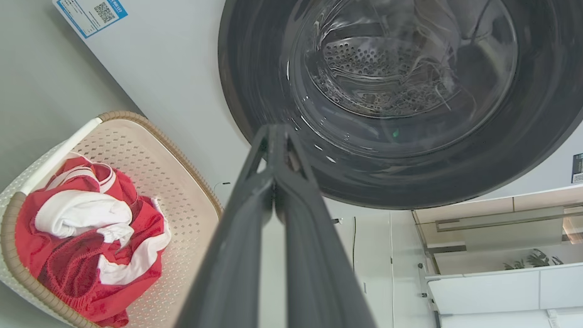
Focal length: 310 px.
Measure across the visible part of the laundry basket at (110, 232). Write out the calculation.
Real size ≈ 24.1 cm
Opposite edges: (44, 310), (179, 152)
Size in the image = sqrt((179 - 44)^2 + (310 - 152)^2) = 208 px
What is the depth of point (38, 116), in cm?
44.2
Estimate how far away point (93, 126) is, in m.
0.352
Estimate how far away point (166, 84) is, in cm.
51.0
